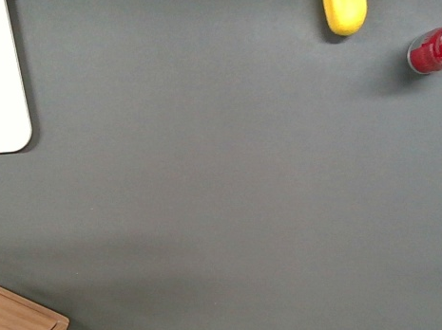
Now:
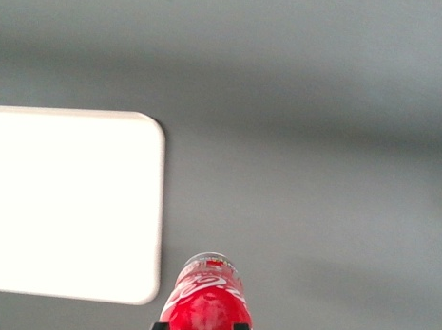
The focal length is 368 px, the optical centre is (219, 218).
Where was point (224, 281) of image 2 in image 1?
moved
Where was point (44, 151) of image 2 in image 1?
out of view
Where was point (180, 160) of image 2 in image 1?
out of view
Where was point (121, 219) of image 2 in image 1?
out of view
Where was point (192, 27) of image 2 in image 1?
out of view
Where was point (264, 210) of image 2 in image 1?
[105, 25]
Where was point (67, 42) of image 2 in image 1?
out of view
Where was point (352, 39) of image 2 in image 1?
out of view
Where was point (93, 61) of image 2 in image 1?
out of view
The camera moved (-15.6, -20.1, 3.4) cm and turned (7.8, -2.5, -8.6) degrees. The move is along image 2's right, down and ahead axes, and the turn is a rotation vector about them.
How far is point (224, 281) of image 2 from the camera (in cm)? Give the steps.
In image 1: it moved, so can't triangulate
Depth ≈ 18.8 cm
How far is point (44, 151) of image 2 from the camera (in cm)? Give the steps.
In image 1: out of view, so can't triangulate
Depth ≈ 50.9 cm
